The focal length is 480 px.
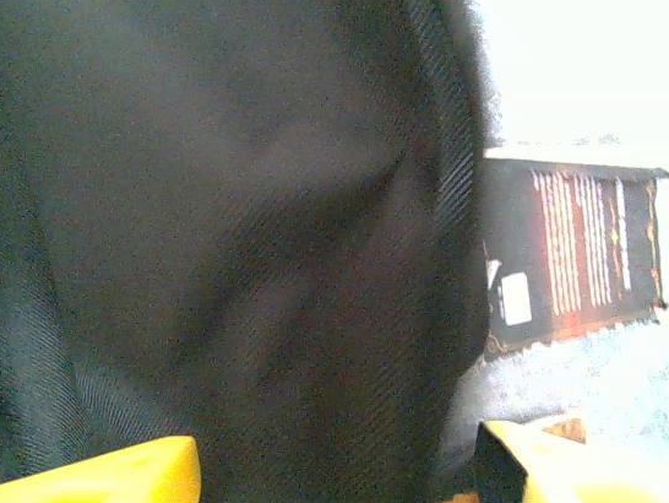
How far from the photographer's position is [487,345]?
0.316 metres

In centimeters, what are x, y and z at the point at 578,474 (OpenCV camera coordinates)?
(3.6, 3.3, 7.0)

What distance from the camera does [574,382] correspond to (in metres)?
0.361

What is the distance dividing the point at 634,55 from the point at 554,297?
26.9 cm

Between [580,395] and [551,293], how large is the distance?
0.086 metres

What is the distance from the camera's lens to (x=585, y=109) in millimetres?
412

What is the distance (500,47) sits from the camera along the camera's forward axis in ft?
1.236

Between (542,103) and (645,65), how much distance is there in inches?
6.23

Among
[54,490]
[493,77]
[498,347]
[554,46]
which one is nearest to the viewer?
[54,490]

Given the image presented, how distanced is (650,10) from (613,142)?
0.164 metres

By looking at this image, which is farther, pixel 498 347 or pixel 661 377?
pixel 661 377

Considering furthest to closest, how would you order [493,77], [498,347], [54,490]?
[493,77] → [498,347] → [54,490]

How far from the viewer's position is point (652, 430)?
0.394 m

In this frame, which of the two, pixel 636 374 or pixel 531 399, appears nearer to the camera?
pixel 531 399

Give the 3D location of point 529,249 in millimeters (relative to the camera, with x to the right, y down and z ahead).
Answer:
(137, -1, 339)

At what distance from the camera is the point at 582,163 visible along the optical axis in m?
0.367

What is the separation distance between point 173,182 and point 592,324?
328mm

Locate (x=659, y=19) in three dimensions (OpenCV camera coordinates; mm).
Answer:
(321, -229, 484)

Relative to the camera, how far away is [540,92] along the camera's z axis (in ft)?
1.281

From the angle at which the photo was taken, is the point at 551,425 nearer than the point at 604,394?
Yes

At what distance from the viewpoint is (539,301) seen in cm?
34.1

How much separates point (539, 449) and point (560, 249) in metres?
0.305

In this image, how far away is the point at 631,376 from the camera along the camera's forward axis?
39.2cm
